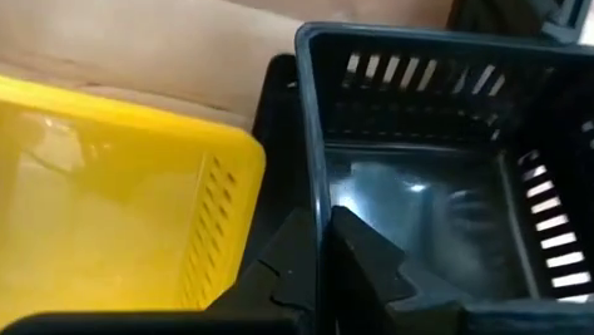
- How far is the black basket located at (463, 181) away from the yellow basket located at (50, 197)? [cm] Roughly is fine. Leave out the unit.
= 19
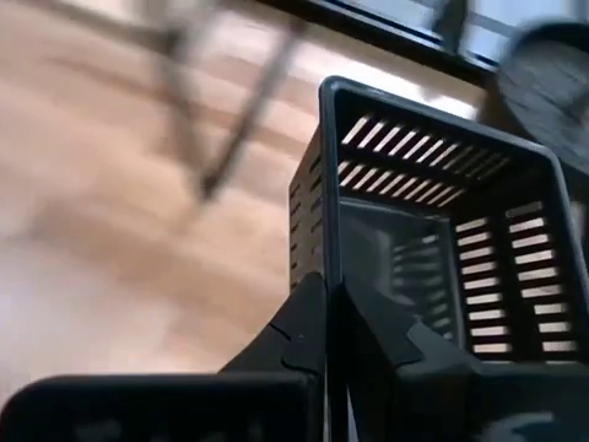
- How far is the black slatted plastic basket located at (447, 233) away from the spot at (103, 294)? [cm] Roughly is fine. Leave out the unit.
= 21
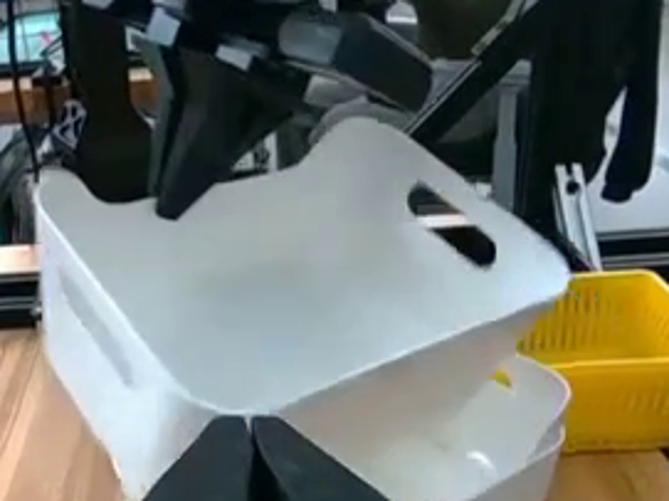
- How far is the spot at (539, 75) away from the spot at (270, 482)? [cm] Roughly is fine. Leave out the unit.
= 60
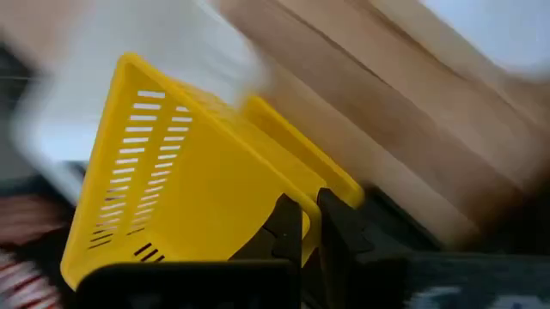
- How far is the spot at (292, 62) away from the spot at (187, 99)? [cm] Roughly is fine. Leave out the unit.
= 16
